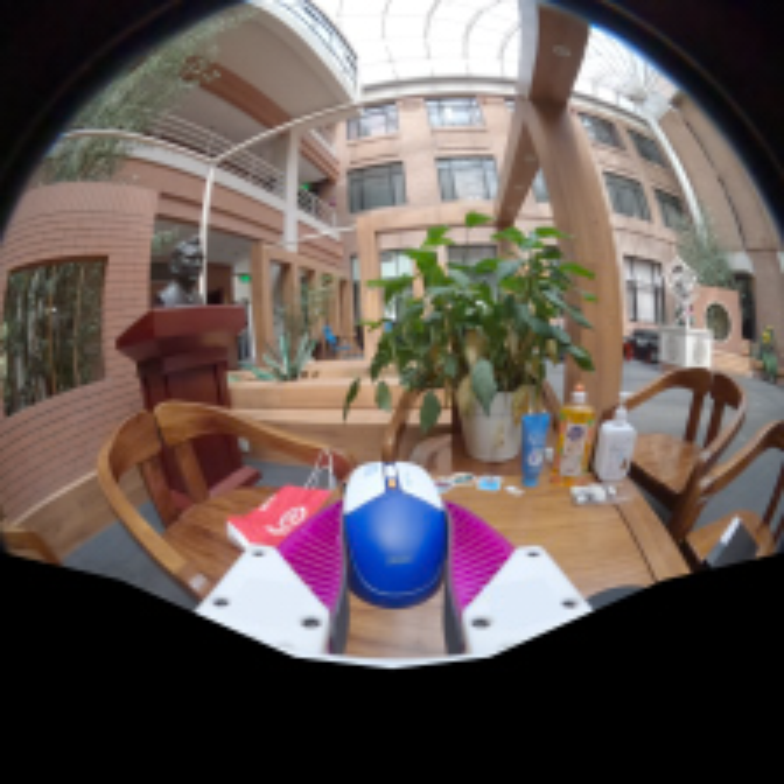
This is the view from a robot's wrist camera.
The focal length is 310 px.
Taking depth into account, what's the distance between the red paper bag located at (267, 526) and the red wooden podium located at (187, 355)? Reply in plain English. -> The distance is about 1077mm.
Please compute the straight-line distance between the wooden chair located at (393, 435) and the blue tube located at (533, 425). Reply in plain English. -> approx 538mm
